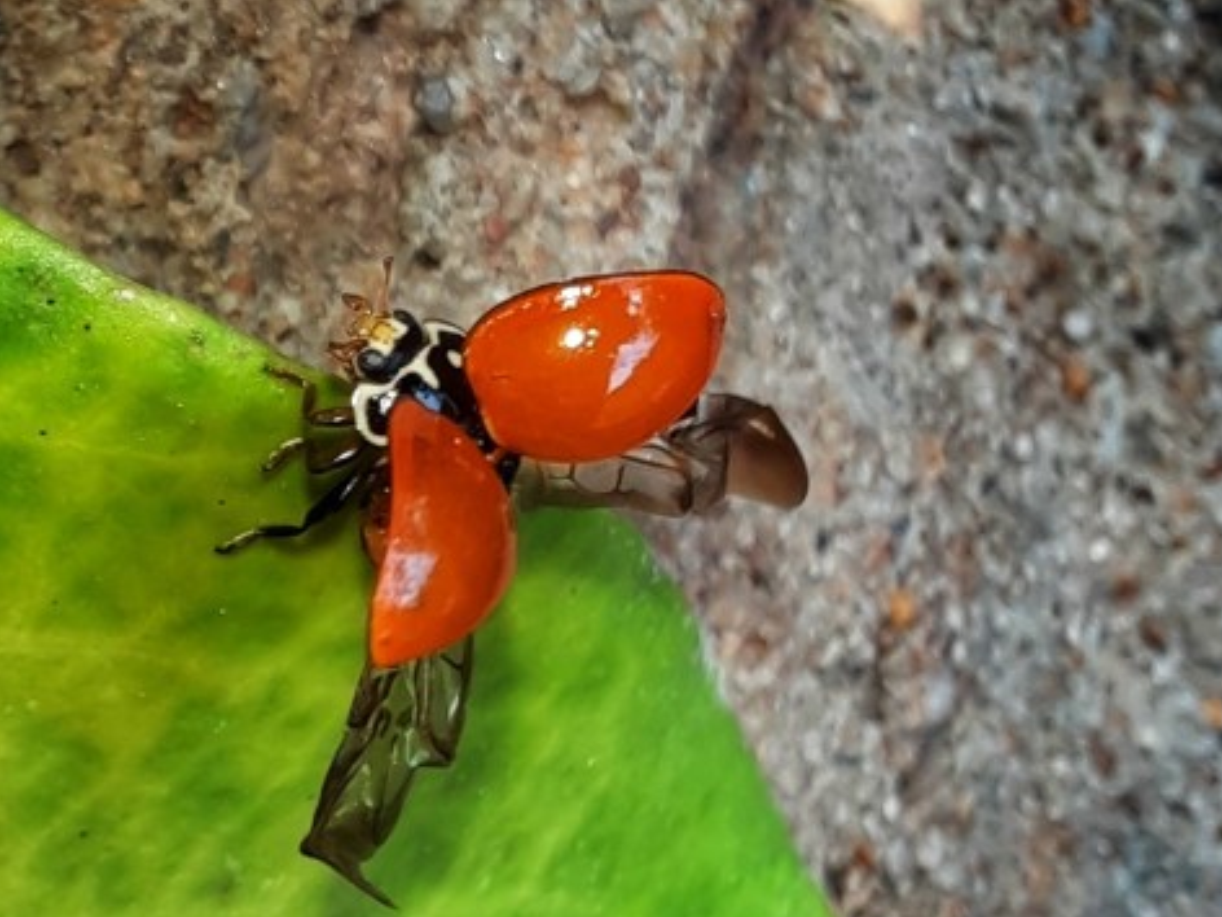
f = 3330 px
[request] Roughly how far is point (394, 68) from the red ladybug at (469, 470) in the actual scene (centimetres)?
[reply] 0.8 centimeters
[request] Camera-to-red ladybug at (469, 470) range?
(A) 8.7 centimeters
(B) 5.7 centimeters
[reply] (B) 5.7 centimeters
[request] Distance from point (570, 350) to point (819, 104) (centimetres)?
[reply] 1.2 centimeters
